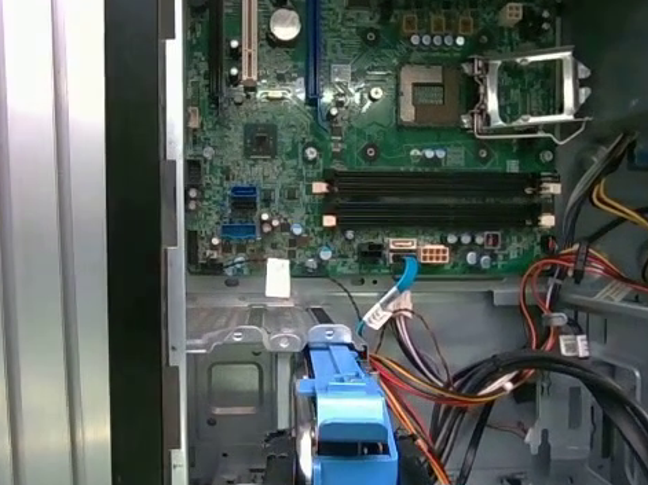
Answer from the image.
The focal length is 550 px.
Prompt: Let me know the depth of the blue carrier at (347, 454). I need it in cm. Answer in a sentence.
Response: The range from the camera to the blue carrier at (347, 454) is 13.7cm.

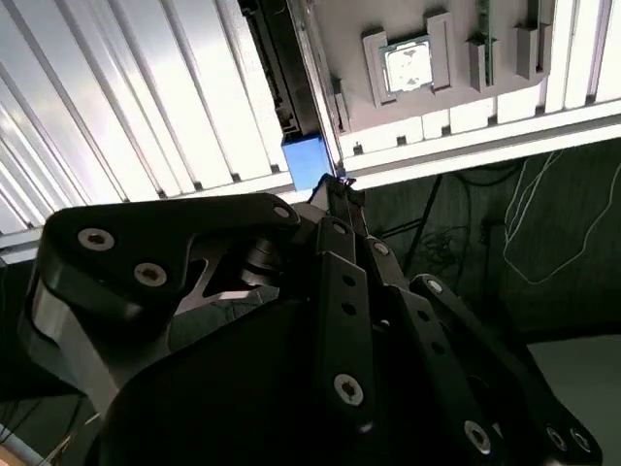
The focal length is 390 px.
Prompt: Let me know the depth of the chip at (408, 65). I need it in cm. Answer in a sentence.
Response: The range from the camera to the chip at (408, 65) is 28.9cm.

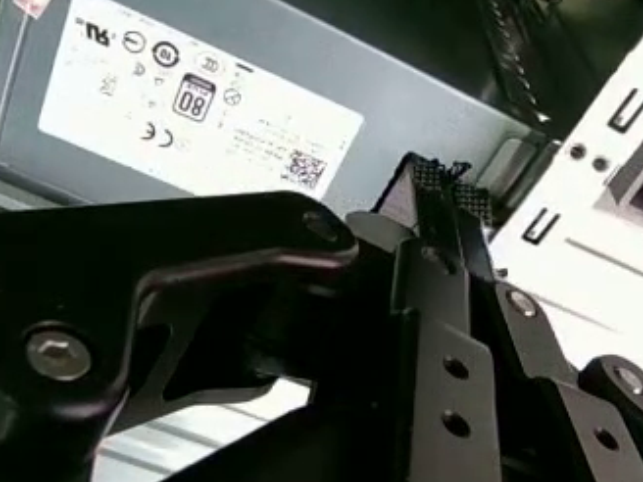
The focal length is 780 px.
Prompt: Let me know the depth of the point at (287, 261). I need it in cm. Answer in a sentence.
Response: The range from the camera to the point at (287, 261) is 10.7cm.

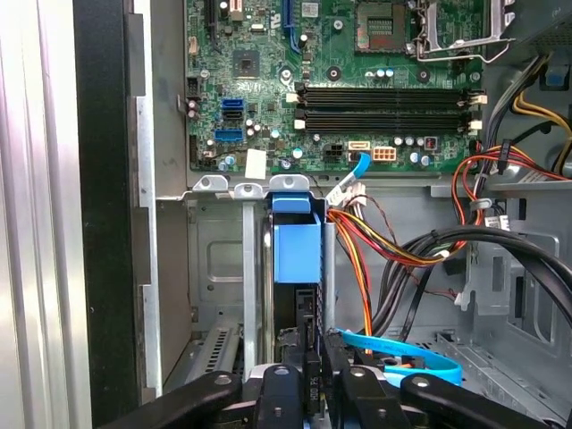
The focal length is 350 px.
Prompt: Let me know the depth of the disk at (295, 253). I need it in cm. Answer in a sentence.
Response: The range from the camera to the disk at (295, 253) is 15.7cm.

